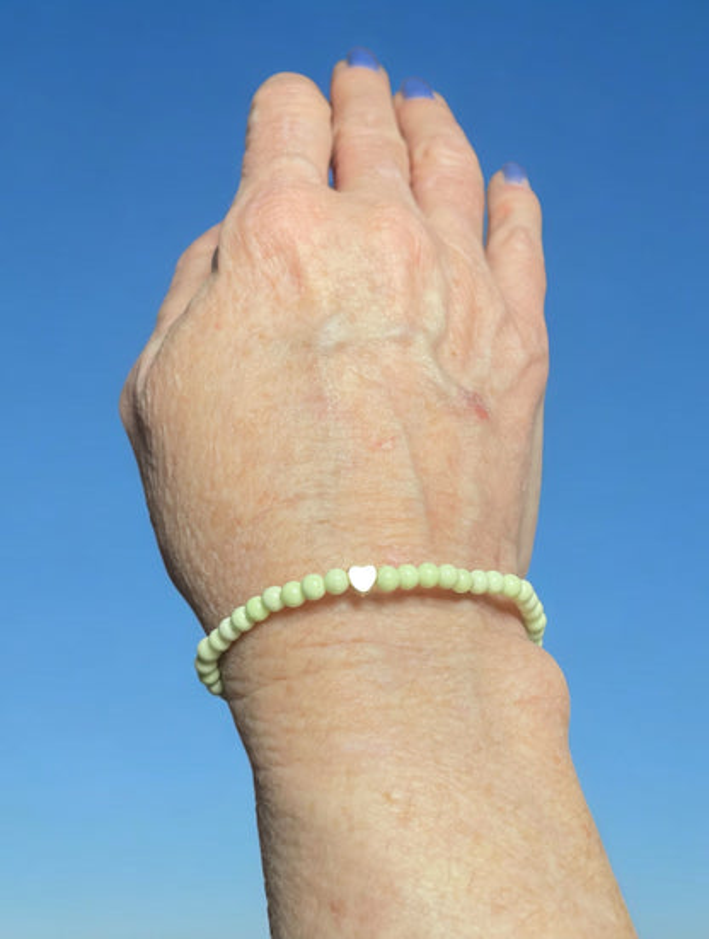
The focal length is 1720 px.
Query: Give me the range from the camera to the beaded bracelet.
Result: 302mm.
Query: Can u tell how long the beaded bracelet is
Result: 60mm.
